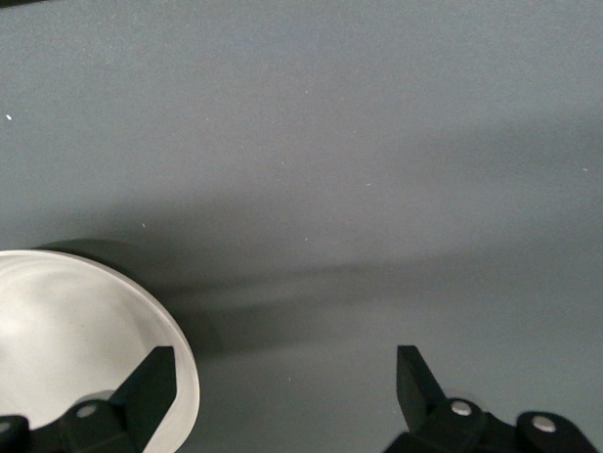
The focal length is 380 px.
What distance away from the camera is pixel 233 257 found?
0.259 metres

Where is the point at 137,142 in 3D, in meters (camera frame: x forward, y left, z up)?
(0.235, 0.102, 0.052)

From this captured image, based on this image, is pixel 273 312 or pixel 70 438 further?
pixel 273 312

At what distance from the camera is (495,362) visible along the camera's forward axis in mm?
278

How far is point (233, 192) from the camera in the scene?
24.3 cm

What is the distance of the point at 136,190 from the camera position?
245 mm

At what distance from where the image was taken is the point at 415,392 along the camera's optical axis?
12.1 cm

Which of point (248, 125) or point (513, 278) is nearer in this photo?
point (248, 125)

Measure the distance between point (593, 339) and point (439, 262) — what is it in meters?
0.132

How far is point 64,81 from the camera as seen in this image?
0.225m

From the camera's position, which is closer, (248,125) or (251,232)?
(248,125)

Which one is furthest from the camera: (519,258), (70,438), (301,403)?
(301,403)

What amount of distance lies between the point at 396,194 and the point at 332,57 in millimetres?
90

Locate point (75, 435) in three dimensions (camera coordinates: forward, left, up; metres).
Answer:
(0.097, 0.058, -0.054)

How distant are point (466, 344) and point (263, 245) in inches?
6.49

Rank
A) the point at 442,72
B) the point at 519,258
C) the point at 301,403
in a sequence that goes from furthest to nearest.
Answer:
the point at 301,403, the point at 519,258, the point at 442,72

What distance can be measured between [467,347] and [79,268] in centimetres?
28.2

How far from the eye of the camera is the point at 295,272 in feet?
0.854

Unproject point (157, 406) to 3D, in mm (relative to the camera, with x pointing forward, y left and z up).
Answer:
(136, 52, -65)

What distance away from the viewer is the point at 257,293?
267 millimetres

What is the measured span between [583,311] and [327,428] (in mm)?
209

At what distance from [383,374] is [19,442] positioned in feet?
0.781

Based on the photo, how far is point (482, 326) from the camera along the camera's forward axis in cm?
26.8
